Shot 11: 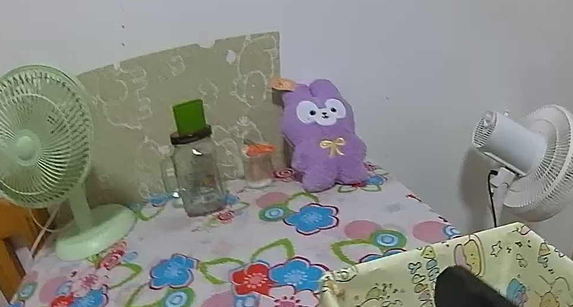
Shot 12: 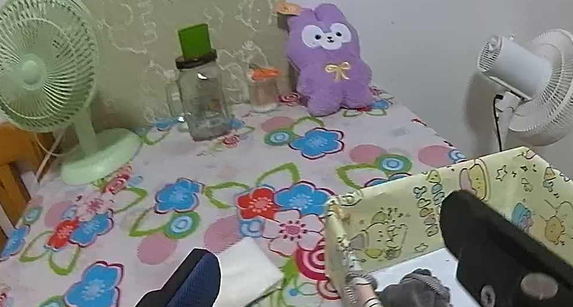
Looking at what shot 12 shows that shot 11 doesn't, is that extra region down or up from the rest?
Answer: down
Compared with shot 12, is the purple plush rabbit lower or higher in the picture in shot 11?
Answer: lower
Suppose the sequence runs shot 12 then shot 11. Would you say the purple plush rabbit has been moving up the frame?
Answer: no
